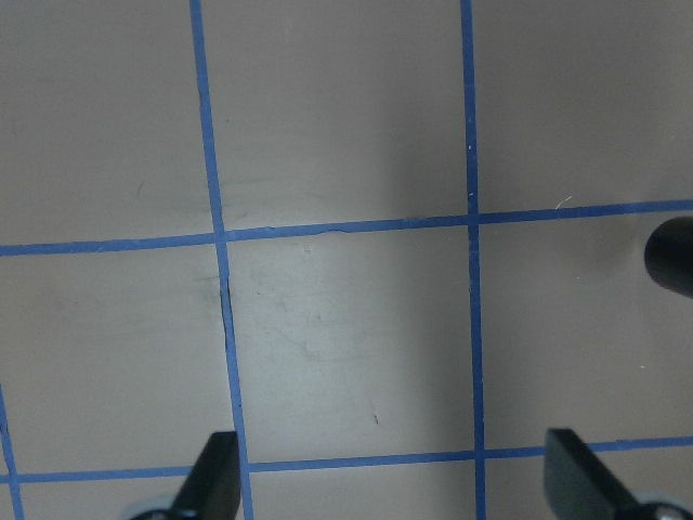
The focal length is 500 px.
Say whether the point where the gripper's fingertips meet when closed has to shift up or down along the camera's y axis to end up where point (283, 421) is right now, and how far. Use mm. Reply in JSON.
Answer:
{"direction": "down", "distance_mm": 106}

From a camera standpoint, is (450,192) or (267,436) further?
(267,436)

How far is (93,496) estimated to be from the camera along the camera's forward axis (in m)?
0.52

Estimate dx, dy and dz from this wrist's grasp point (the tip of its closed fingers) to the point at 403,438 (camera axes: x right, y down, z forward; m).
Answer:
(0.041, 0.123, 0.347)

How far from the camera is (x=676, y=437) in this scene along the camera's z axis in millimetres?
505

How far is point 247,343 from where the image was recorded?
1.619 feet

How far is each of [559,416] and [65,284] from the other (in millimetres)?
504

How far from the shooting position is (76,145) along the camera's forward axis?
465mm

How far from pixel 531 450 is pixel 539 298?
0.517 feet

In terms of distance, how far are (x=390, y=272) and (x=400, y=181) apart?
0.285 ft

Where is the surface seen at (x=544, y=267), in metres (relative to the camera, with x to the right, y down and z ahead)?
(0.185, 0.008, 0.480)

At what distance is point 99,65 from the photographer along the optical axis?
0.46 metres

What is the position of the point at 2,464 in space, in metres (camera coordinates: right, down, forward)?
(-0.360, 0.212, 0.514)

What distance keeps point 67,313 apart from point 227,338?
0.16 meters

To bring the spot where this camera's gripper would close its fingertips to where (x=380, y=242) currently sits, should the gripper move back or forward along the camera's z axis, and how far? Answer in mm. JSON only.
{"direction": "forward", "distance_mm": 317}

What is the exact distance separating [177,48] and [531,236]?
37.0 centimetres

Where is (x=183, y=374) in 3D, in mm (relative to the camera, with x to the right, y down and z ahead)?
(-167, 115, 498)

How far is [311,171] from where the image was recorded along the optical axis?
1.535 feet

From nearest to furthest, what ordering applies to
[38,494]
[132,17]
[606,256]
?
[132,17]
[606,256]
[38,494]

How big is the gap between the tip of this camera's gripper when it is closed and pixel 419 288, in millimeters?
330

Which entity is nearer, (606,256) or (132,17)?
(132,17)

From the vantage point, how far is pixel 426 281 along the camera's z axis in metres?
0.48

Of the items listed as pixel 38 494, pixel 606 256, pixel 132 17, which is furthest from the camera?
pixel 38 494

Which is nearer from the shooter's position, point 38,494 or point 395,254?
point 395,254

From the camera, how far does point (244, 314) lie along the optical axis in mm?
489

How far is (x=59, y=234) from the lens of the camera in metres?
0.48

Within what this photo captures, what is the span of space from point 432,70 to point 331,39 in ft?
0.31
